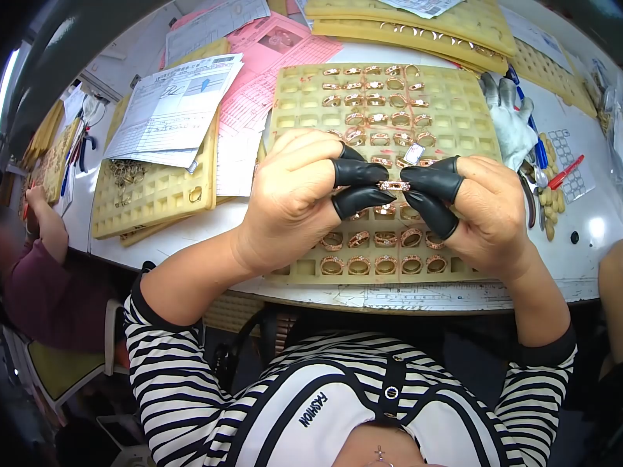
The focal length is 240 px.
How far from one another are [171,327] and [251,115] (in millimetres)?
257

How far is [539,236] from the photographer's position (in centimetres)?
19.2

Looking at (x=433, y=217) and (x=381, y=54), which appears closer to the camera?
(x=433, y=217)

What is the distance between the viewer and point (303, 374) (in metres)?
0.201

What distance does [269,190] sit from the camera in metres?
0.137

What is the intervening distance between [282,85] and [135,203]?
0.232 m

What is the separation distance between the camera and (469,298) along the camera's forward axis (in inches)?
8.13

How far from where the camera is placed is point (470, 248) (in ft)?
0.443

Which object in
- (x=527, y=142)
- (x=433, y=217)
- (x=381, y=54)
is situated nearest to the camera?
(x=433, y=217)

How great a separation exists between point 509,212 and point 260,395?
235 mm

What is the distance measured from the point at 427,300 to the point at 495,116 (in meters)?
0.238

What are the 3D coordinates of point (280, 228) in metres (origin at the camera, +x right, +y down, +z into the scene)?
(-0.019, -0.003, 0.148)

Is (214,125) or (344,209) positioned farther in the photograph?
(214,125)

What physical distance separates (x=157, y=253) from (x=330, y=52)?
1.191 feet

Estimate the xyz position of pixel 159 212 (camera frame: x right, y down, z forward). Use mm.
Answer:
(-171, -23, 229)

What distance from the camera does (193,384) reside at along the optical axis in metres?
0.178

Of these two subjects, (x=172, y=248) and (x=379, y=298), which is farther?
(x=172, y=248)

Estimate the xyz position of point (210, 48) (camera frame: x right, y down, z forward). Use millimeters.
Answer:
(-147, -255, 235)

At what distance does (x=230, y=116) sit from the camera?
242mm

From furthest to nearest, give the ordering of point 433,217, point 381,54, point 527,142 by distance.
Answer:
point 381,54
point 527,142
point 433,217

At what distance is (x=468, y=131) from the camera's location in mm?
200

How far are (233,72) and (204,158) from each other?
11.4cm

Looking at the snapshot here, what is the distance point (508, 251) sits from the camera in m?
0.115
